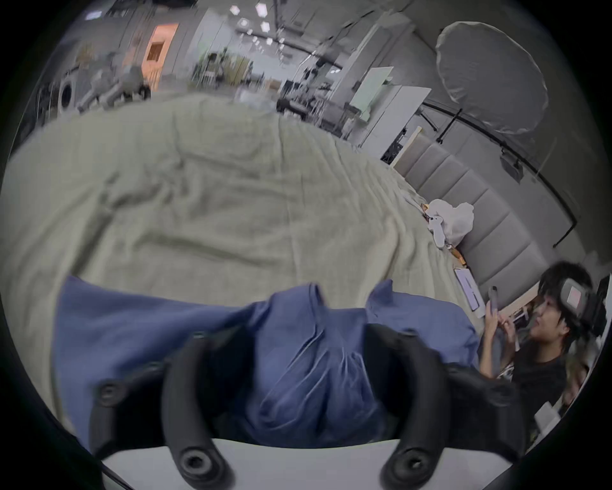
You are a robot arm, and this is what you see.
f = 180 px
What distance separates the surface at <315, 138> from the camera? Report lengths in centimetres. Leave out the unit. 62.9
What distance separates the surface at <379, 134> from the camera? Report lengths in centimetres. Leave out the unit. 261.3
What distance separates the surface at <221, 241> from the camera? Report lengths in centimetres. Leave out the unit. 16.4
